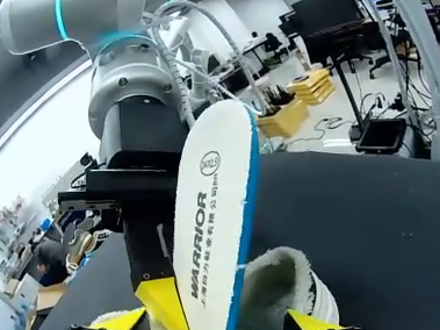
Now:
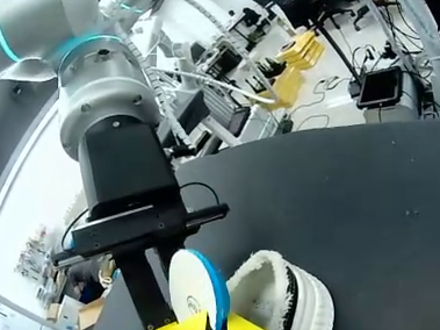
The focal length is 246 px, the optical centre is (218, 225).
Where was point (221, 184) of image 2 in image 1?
hidden
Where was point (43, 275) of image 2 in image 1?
[9, 248]
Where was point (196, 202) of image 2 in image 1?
hidden
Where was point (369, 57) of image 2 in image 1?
[378, 105]
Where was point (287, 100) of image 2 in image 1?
[287, 130]
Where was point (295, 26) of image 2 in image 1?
[312, 61]
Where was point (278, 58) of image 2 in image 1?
[288, 88]
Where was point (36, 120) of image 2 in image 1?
[41, 91]
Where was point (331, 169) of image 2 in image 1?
[335, 189]
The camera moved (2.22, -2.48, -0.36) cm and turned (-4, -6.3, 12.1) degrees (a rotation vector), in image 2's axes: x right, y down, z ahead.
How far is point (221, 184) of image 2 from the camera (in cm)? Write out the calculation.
Same point in image 1: hidden, so can't triangulate
Depth by eye ~ 38.1 cm
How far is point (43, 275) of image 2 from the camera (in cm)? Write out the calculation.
Same point in image 1: (9, 248)
Lens distortion: too large to triangulate
Depth by eye ~ 363.5 cm
